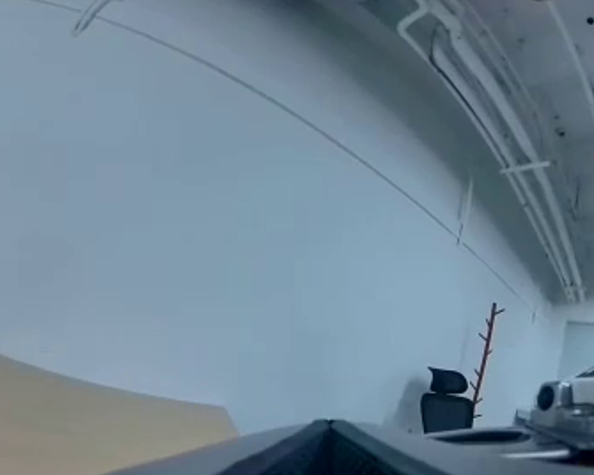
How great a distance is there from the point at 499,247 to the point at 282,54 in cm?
242.2

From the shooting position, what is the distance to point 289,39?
1.34 m

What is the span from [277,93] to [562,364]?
5.19m

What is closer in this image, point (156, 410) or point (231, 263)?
point (156, 410)

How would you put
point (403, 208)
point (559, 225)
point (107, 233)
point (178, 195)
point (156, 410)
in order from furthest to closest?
point (559, 225), point (403, 208), point (178, 195), point (107, 233), point (156, 410)

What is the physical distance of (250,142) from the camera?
116.7 centimetres

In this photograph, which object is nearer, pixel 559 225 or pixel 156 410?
pixel 156 410

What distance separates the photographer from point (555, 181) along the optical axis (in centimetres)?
210.9

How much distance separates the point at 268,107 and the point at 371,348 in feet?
4.33

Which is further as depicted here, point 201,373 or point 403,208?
point 403,208

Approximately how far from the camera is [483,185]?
84.07 inches

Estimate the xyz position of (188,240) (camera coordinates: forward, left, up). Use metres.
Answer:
(0.998, 0.410, -0.003)

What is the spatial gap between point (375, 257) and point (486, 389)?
6.417 ft

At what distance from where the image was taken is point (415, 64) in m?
1.87

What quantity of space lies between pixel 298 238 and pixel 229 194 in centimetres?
35.3

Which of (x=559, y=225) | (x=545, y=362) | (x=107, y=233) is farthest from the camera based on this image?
(x=545, y=362)

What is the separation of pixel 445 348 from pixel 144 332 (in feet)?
6.07

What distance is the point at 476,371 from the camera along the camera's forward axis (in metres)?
1.67

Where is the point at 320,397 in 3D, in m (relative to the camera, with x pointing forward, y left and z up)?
(1.136, -0.101, -0.770)

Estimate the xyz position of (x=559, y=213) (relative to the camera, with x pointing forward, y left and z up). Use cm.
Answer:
(179.1, -232.0, 32.2)

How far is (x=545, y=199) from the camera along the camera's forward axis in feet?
6.18

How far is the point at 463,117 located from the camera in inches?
83.68

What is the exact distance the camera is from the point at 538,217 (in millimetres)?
1944
